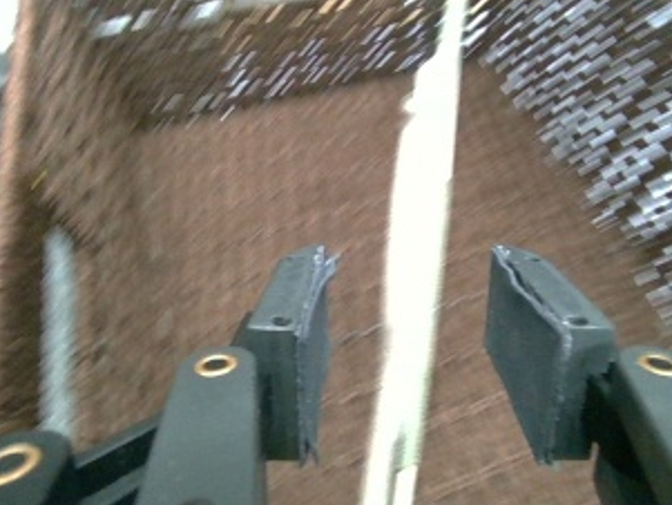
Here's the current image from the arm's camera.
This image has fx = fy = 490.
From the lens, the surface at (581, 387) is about 72 millimetres away.
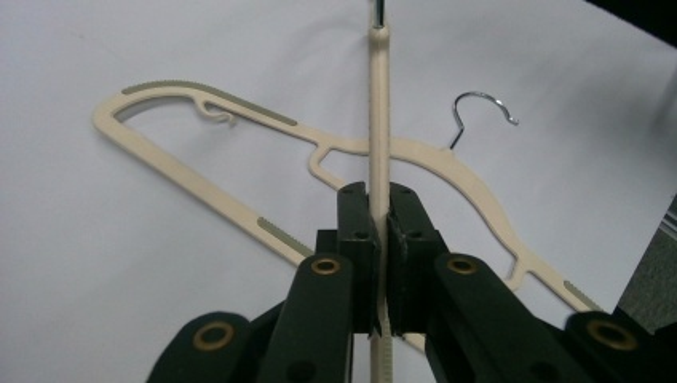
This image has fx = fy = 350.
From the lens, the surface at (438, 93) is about 286 millimetres away.
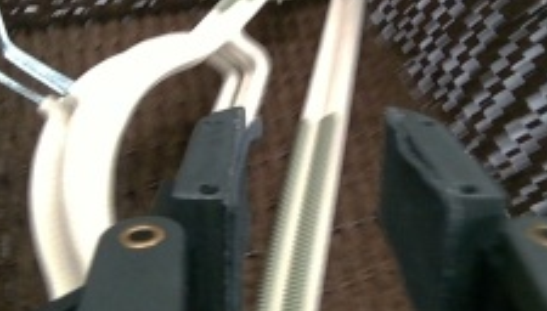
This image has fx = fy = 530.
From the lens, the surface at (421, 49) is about 325 millimetres away.
